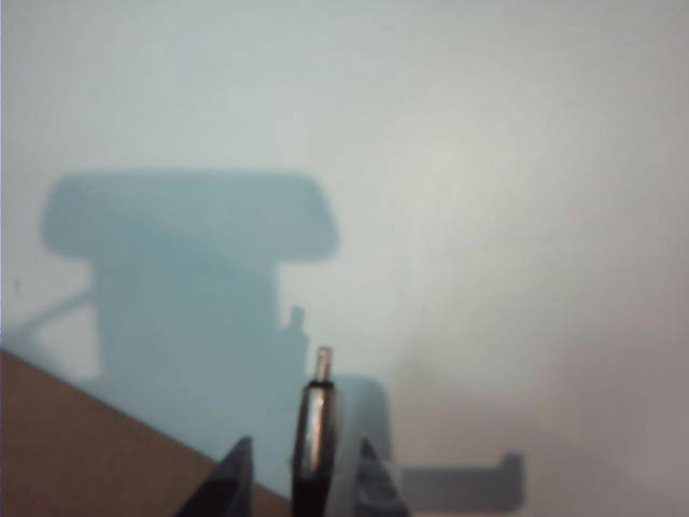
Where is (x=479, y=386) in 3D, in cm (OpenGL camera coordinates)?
(3.9, -3.9, -15.2)

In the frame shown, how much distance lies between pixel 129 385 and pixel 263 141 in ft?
0.287

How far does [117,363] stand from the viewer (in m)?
0.155

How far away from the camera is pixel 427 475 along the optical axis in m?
0.157

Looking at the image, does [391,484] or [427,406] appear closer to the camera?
[391,484]

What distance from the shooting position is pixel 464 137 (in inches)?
5.62

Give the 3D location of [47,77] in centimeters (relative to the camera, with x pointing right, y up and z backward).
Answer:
(-9.0, 5.4, -14.4)

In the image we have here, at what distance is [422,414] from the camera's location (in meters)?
0.154

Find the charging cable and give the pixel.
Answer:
[314,425]

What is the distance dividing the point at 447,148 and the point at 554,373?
0.250 ft

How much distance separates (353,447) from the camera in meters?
0.156

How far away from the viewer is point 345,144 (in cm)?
14.4

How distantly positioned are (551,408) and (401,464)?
5.0 cm

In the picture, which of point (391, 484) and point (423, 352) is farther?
point (423, 352)

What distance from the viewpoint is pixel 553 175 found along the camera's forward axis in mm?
143

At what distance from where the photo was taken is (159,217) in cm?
14.8
